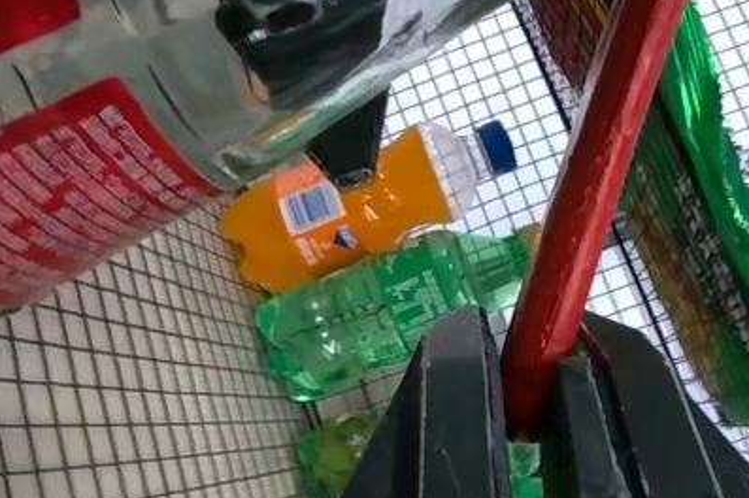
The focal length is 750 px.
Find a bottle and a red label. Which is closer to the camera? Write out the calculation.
Bottle: at (297, 227), depth ~ 40.5 cm
Red label: at (0, 217), depth ~ 8.9 cm
Comparison: 8.9 < 40.5
Closer to the camera: red label
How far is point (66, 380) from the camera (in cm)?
23.1
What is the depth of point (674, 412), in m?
0.07
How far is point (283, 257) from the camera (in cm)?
41.1
